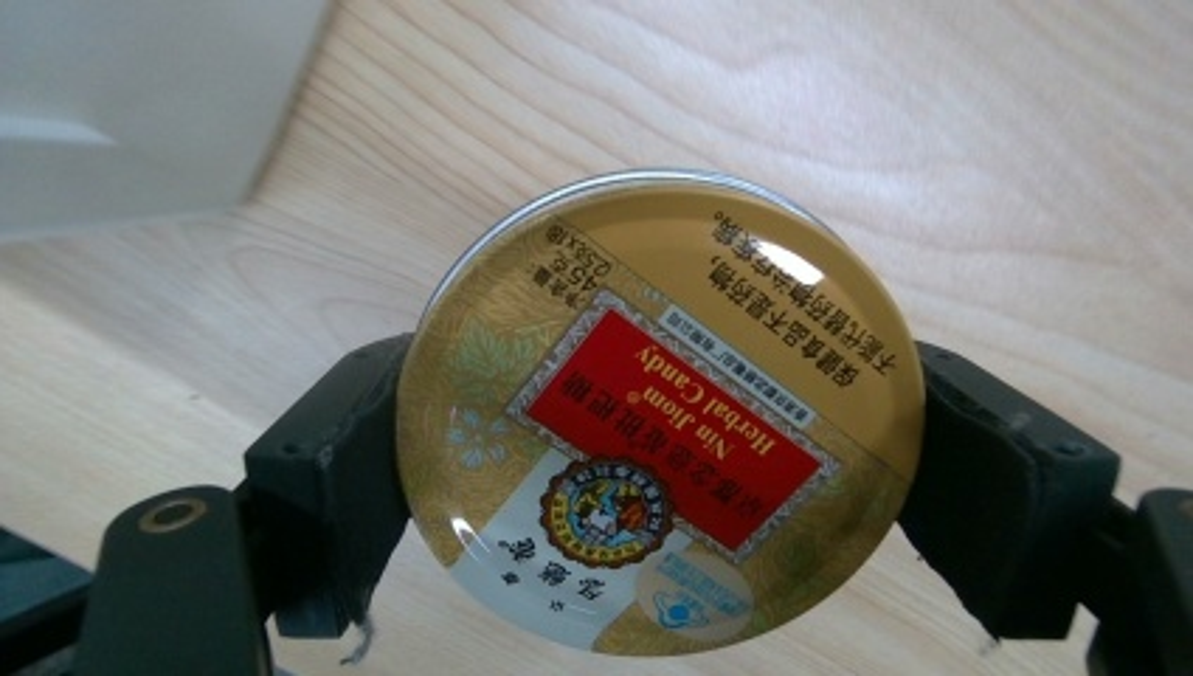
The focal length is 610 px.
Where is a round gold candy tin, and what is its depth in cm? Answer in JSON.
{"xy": [659, 395], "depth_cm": 7.4}
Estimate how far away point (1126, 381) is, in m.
0.178
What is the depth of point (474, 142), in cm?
16.7
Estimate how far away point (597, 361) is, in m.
0.073
